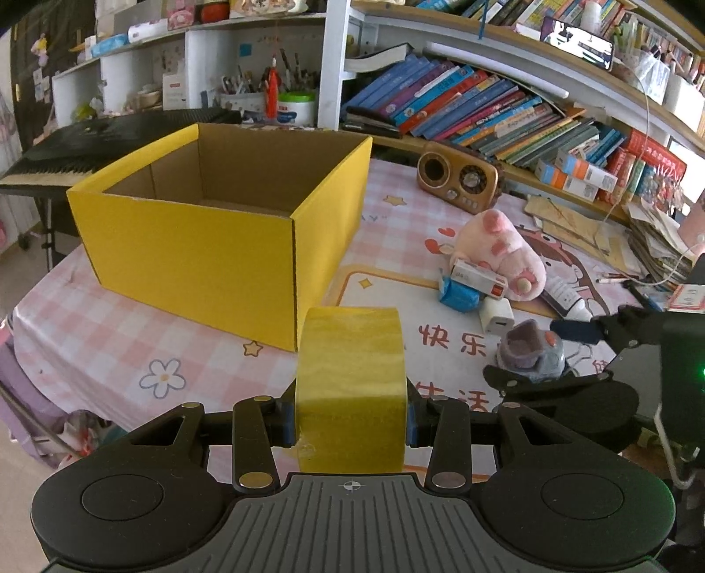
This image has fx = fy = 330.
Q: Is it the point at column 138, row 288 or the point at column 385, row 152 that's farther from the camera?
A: The point at column 385, row 152.
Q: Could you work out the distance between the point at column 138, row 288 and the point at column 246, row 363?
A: My estimate is 13.0 cm.
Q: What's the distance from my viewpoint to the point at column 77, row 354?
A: Maybe 21.6 cm.
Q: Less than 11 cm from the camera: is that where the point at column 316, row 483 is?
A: yes
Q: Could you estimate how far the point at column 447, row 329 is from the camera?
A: 29.1 cm.
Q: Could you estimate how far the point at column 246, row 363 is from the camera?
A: 24.0 cm or so.
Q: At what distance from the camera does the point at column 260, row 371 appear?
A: I'd say 23.7 cm.
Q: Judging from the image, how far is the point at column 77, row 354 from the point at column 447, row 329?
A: Close to 34.3 cm.
